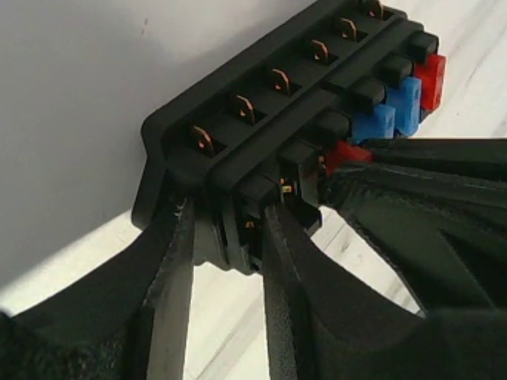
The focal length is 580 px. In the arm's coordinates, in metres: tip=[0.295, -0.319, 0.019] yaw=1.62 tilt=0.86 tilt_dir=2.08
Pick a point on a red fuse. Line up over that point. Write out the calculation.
Red fuse: pixel (427, 73)
Where the gripper would land: (203, 205)
Gap right in the picture ≈ 0.079 m
Gap up in the picture ≈ 0.017 m
Picture right, in the arm's axes = (cos(yaw), sin(yaw)) = (cos(1.62), sin(1.62)) = (-0.049, 0.999)
Picture up, in the arm's axes = (-sin(yaw), cos(yaw)) = (-0.999, -0.049)
Move = gap right * picture right + gap up * picture up = 0.079 * (-0.049, 0.999) + 0.017 * (-0.999, -0.049) = (-0.021, 0.078) m
New position = tip + move = (0.295, -0.319) + (-0.021, 0.078) = (0.274, -0.241) m
Distance to move = sqrt((-0.021)^2 + 0.078^2) = 0.081 m
Lined up already (within 0.02 m)? 0.081 >= 0.02, so no
